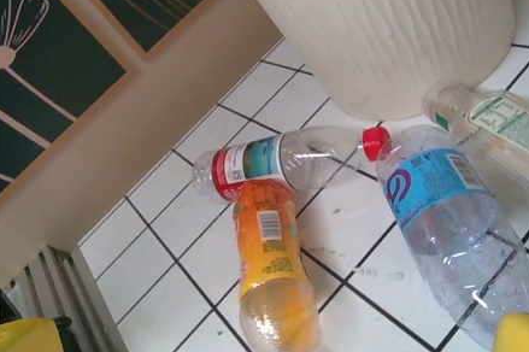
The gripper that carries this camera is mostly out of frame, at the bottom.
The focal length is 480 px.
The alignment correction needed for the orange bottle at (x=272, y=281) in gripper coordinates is 3 mm to the right and 178 mm down.
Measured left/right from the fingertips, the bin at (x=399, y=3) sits 109 mm to the right.
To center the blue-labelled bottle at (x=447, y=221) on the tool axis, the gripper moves 120 mm to the right and 104 mm down.
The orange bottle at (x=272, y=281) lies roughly 290 mm from the fingertips.
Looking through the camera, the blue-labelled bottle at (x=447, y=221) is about 320 mm away.
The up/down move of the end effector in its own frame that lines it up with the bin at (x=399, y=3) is 17 mm up.
